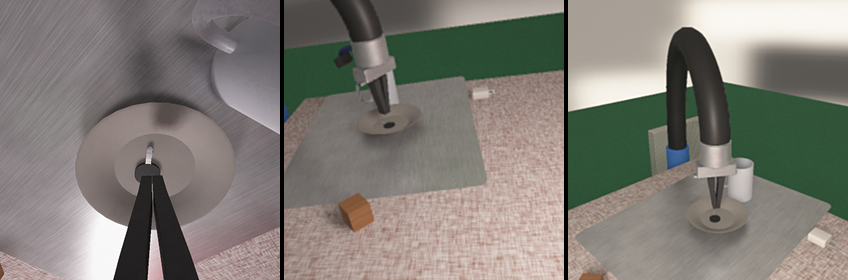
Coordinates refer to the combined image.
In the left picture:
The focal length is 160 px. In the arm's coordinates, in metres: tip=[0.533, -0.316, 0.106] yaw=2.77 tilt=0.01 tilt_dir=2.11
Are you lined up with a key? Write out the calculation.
Key: pixel (147, 167)
Spot straight below the gripper: (151, 166)
Gap right in the picture ≈ -0.004 m
Gap up in the picture ≈ -0.001 m
Picture right, in the arm's axes = (cos(yaw), sin(yaw)) = (cos(2.77), sin(2.77)) = (-0.932, 0.363)
Picture up, in the arm's axes = (-sin(yaw), cos(yaw)) = (-0.363, -0.932)
Move = gap right × picture right + gap up × picture up = -0.004 × (-0.932, 0.363) + (-0.001) × (-0.363, -0.932) = (0.004, -0.001) m
New position = tip + move = (0.533, -0.316) + (0.004, -0.001) = (0.537, -0.317) m
Distance to move = √(0.004² + (-0.001)²) = 0.004 m
Lined up (within 0.02 m)? 0.004 < 0.02, so yes
